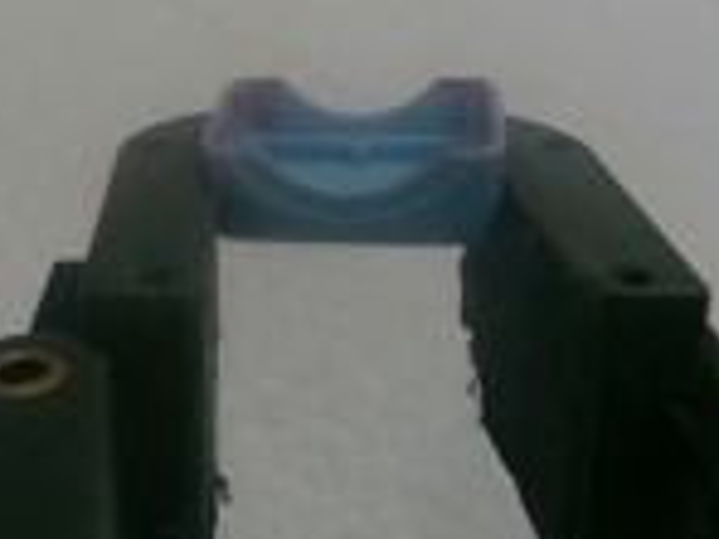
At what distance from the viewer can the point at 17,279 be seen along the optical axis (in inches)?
6.66

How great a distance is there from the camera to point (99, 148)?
0.621 ft

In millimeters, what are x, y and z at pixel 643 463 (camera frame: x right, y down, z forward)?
(18, 13, 74)

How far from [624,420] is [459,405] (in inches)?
3.72

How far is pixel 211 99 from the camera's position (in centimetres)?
20.1

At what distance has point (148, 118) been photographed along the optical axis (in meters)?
0.196

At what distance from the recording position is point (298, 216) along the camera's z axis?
7.9 centimetres

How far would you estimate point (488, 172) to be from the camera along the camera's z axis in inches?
3.26

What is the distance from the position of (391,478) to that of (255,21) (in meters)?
0.105

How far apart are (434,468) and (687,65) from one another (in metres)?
0.115

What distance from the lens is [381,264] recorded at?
0.596 feet

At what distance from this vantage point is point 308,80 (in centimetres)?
20.9

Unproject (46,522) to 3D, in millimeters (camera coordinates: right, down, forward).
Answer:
(-16, 13, 53)

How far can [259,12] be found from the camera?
220 mm

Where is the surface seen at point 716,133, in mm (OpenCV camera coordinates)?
(69, -27, 214)

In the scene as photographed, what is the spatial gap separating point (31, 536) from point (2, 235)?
0.430ft
